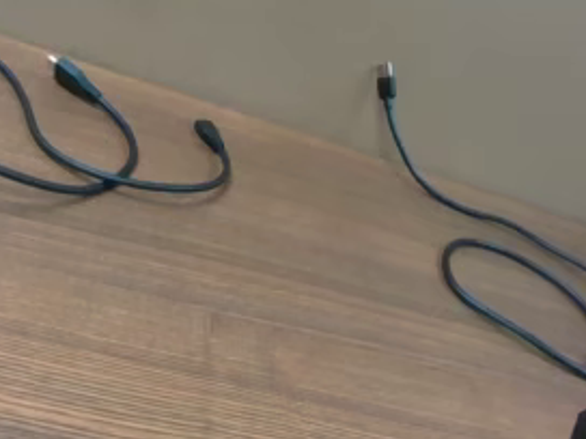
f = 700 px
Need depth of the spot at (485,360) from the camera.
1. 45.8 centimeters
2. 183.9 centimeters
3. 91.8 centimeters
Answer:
1
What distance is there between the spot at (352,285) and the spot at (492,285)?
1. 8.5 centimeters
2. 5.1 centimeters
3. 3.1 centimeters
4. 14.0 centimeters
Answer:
4
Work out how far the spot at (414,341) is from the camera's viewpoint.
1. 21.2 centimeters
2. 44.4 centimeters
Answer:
2
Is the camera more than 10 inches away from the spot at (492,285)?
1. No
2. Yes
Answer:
2
